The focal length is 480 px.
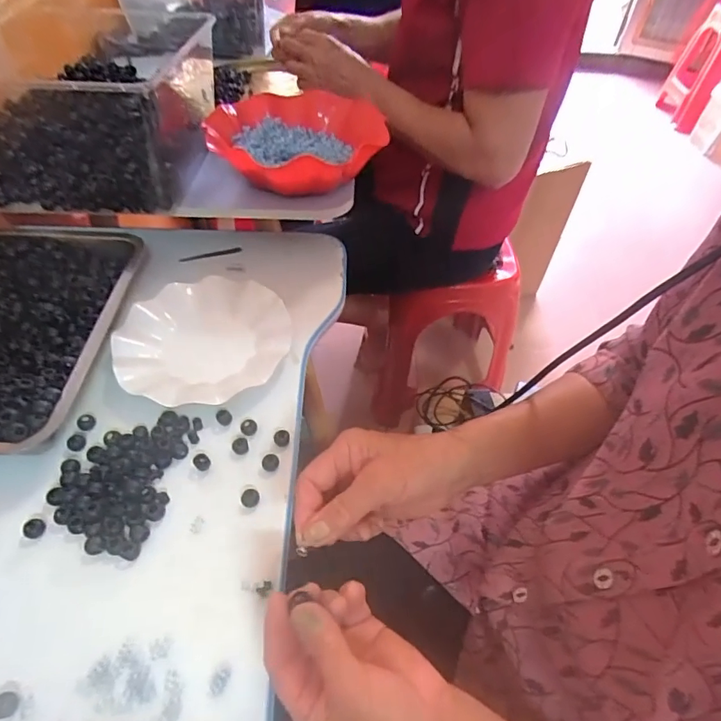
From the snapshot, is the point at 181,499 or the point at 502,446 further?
the point at 181,499

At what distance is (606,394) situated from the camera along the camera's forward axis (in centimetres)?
39.2

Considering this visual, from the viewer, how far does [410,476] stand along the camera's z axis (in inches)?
12.77

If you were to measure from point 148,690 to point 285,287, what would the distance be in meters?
0.414

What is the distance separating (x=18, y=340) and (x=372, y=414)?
0.840m

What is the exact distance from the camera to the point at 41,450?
442 millimetres

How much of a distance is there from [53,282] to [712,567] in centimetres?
64.8

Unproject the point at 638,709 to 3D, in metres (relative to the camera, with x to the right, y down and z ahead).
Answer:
(0.157, 0.198, 0.261)

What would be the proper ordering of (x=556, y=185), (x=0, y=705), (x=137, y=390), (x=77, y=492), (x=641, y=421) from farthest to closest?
(x=556, y=185), (x=137, y=390), (x=77, y=492), (x=0, y=705), (x=641, y=421)

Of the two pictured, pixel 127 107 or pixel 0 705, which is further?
pixel 127 107

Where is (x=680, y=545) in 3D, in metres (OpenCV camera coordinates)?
(0.177, 0.102, 0.258)

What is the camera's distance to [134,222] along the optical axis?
2.175 ft

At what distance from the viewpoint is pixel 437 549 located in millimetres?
446

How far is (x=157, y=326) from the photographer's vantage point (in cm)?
54.5

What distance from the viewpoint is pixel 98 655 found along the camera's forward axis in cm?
34.0

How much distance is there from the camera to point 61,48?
815 mm

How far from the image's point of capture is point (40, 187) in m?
0.580

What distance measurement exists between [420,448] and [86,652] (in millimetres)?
284

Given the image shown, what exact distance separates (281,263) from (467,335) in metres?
0.864

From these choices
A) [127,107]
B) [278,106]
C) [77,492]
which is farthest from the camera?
[278,106]

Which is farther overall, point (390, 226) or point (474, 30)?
point (390, 226)

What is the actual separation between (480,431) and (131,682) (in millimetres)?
307

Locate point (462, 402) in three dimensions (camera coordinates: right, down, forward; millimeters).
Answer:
(188, 78, 876)
